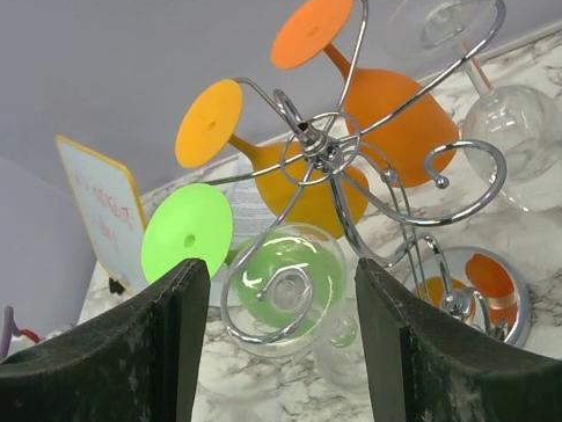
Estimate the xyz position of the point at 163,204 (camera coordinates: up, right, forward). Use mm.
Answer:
(4, -80, 313)

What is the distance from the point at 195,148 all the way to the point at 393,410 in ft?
0.94

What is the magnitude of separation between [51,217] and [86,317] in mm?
243

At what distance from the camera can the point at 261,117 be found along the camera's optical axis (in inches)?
32.54

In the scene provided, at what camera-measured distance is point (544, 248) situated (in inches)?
19.04

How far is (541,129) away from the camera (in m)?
0.30

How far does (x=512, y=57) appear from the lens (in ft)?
2.07

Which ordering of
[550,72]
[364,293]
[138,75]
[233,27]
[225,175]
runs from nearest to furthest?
[364,293] → [550,72] → [233,27] → [138,75] → [225,175]

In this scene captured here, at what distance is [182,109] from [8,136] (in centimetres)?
36.9

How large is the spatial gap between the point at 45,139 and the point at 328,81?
56.7cm

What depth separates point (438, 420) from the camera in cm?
6.1

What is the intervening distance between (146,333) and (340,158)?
0.21 metres

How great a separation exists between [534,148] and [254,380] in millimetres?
468

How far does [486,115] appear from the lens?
31.1cm

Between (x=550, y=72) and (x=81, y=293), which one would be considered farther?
(x=81, y=293)

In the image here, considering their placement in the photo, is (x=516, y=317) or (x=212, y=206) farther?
(x=516, y=317)

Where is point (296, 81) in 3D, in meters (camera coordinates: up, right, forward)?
(0.213, 0.025, 0.747)

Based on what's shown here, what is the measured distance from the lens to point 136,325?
0.297 ft

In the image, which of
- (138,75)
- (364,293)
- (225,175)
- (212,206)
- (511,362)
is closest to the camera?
(511,362)

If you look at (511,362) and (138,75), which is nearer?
(511,362)

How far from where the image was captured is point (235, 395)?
0.63 m

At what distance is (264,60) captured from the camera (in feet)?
2.33

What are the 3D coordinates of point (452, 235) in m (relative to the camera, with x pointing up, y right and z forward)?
(-0.031, 0.213, 0.554)
